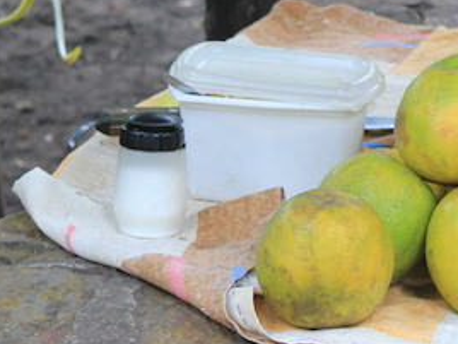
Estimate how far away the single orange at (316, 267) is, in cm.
178.2
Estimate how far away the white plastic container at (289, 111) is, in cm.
218.1
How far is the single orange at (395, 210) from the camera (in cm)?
189.2
